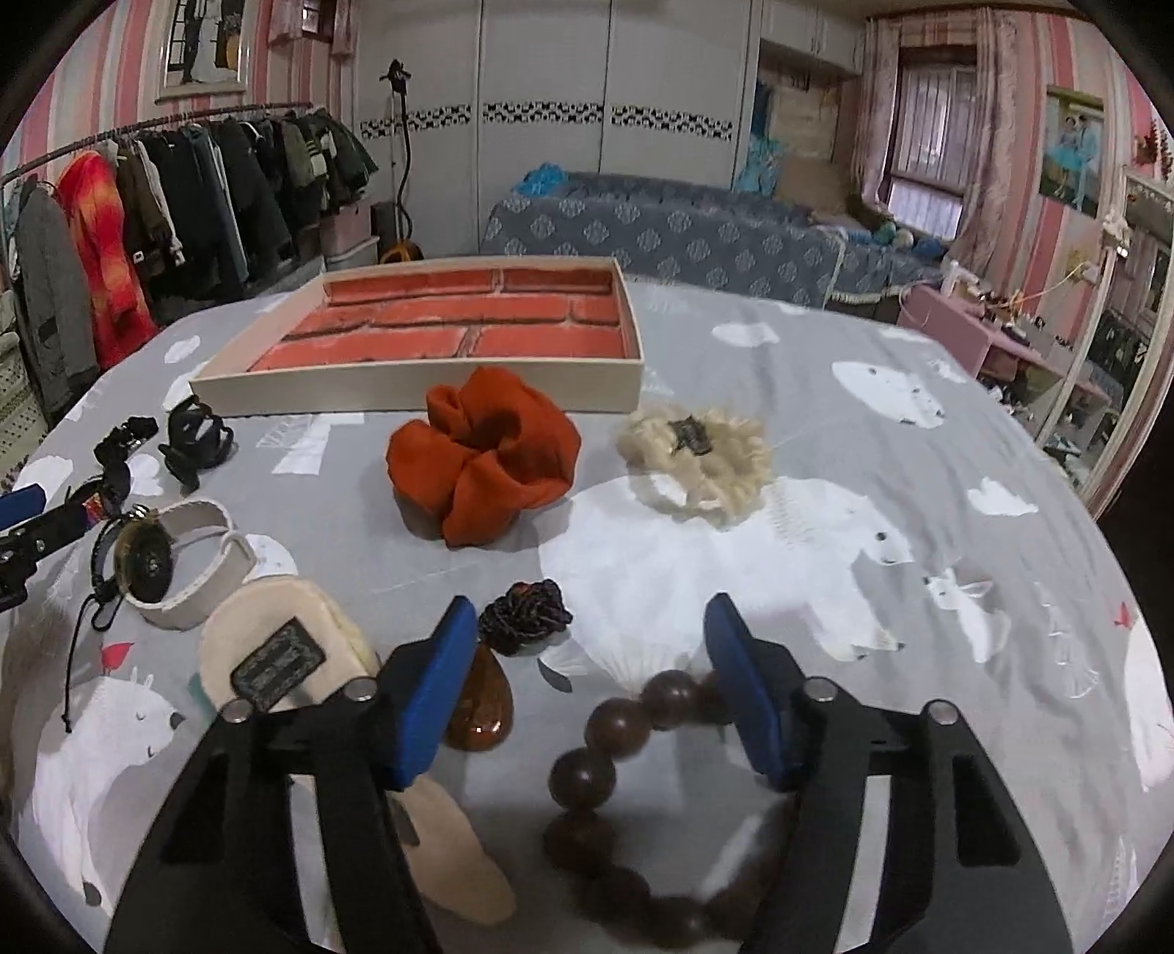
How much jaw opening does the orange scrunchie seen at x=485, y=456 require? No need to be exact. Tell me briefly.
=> 0.07 m or so.
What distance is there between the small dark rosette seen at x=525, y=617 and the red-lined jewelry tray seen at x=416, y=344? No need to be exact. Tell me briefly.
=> Roughly 0.27 m.
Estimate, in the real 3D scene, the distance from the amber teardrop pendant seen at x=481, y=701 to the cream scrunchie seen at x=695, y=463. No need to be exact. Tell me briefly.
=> I get 0.13 m.
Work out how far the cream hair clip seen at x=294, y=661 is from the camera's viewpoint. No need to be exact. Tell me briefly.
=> The cream hair clip seen at x=294, y=661 sits about 0.11 m away.
